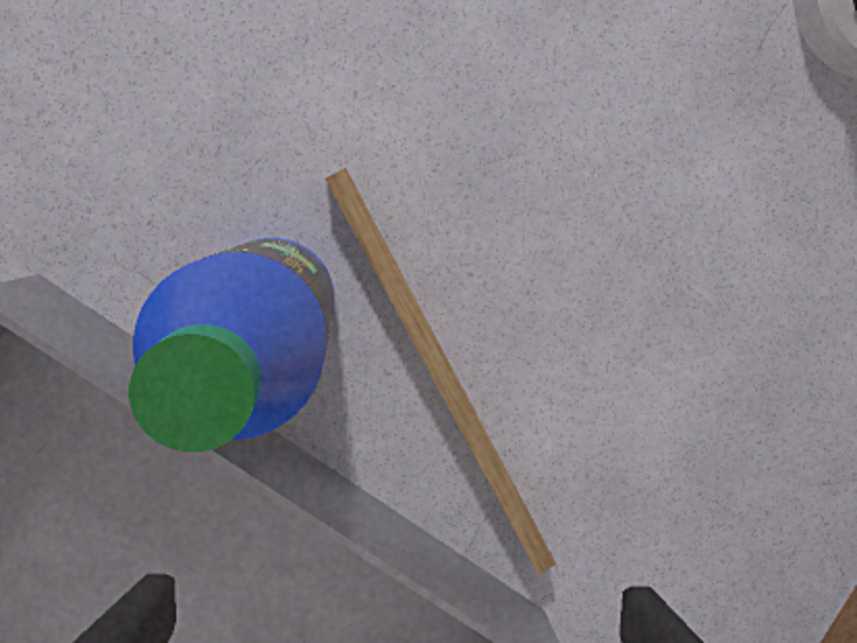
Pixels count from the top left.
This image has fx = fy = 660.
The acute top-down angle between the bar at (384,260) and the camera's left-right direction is 62 degrees.
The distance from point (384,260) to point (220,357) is 155 millimetres.
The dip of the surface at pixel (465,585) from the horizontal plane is 90 degrees.
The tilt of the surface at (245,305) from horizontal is 62 degrees.
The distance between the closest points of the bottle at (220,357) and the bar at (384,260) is 20 millimetres.
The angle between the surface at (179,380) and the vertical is 90 degrees.
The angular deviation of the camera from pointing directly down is 12 degrees.
